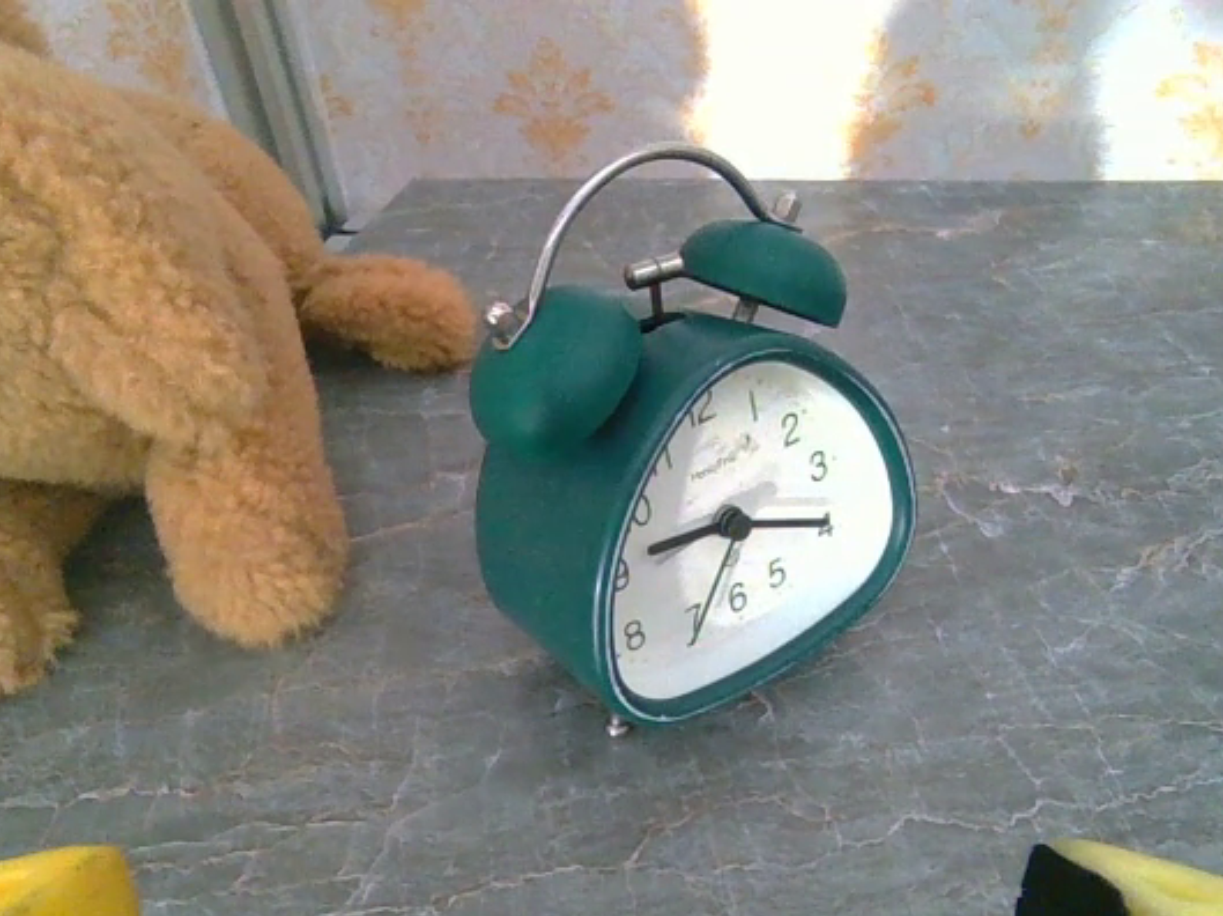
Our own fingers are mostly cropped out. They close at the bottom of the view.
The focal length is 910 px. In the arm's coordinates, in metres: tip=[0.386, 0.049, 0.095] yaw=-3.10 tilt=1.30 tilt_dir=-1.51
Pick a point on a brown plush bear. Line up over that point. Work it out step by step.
Brown plush bear: at (68, 264)
Spot straight below the gripper: below the picture
Gap right in the picture: about -0.100 m
Gap up in the picture: about 0.129 m
Picture right, in the arm's axes = (cos(yaw), sin(yaw)) = (cos(-3.10), sin(-3.10)) = (-0.999, -0.042)
Picture up, in the arm's axes = (-sin(yaw), cos(yaw)) = (0.042, -0.999)
Move = gap right * picture right + gap up * picture up = -0.100 * (-0.999, -0.042) + 0.129 * (0.042, -0.999) = (0.105, -0.125) m
Target = tip + move = (0.386, 0.049) + (0.105, -0.125) = (0.491, -0.076) m
Length of the move = sqrt(0.105^2 + (-0.125)^2) = 0.163 m
Lined up to begin with (within 0.02 m)? 0.163 >= 0.02, so no
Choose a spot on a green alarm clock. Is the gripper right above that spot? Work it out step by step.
Green alarm clock: at (694, 484)
Spot straight below the gripper: below the picture
Gap right in the picture: about 0.024 m
Gap up in the picture: about 0.100 m
Picture right, in the arm's axes = (cos(yaw), sin(yaw)) = (cos(-3.10), sin(-3.10)) = (-0.999, -0.042)
Picture up, in the arm's axes = (-sin(yaw), cos(yaw)) = (0.042, -0.999)
Move = gap right * picture right + gap up * picture up = 0.024 * (-0.999, -0.042) + 0.100 * (0.042, -0.999) = (-0.020, -0.101) m
Target = tip + move = (0.386, 0.049) + (-0.020, -0.101) = (0.366, -0.052) m
Length of the move = sqrt((-0.020)^2 + (-0.101)^2) = 0.103 m
Lined up (within 0.02 m)? 0.103 >= 0.02, so no
